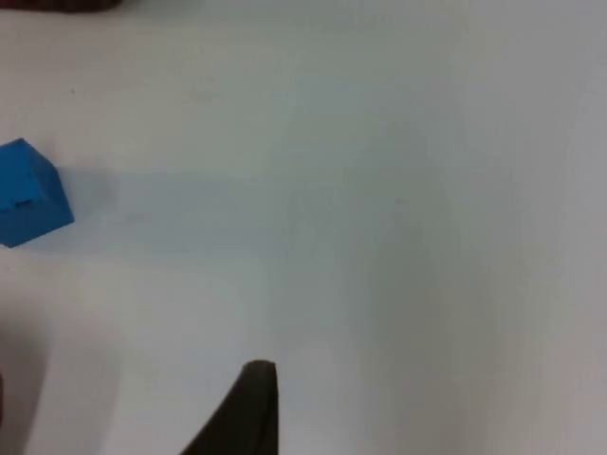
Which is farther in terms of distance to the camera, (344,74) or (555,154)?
(344,74)

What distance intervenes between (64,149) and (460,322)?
311 mm

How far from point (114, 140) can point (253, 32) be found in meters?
0.137

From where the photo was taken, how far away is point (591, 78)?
1.399 feet

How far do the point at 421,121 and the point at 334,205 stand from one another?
91 millimetres

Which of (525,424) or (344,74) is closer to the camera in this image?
(525,424)

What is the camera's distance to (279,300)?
390mm

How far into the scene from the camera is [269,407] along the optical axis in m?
0.094

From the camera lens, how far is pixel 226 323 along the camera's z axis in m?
0.388

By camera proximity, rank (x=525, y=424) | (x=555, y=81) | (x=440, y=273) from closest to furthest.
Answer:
(x=525, y=424), (x=440, y=273), (x=555, y=81)

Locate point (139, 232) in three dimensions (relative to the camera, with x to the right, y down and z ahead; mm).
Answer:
(-115, -8, 412)

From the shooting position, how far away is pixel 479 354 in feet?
1.217

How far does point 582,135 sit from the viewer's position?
0.413 metres

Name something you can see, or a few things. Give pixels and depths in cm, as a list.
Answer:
- blue cube (31,194): 37.2 cm

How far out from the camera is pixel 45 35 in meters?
0.468

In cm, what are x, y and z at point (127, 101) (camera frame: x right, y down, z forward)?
(-13.4, -10.9, 44.5)

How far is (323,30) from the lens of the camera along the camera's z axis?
45.4 centimetres

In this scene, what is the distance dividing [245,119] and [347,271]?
0.460 ft
